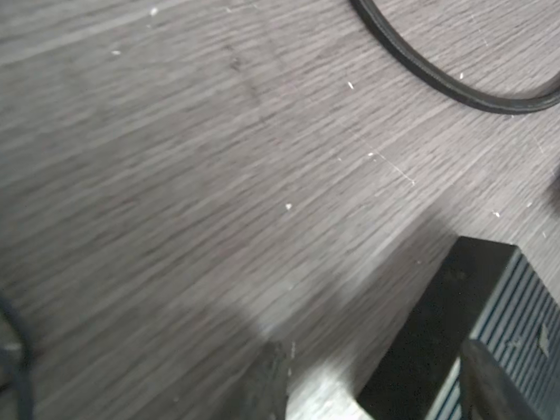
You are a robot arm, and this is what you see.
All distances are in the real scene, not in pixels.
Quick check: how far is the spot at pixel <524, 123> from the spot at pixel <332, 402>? 5.3in.
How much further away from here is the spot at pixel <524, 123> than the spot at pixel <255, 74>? 1.2in.
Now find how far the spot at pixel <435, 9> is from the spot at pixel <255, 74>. 3.2in.
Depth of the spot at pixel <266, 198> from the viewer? 4.4in.
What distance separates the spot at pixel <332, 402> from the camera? 4.6in.
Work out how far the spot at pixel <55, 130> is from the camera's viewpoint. 3.9in.
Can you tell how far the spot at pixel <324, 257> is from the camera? 4.6in.
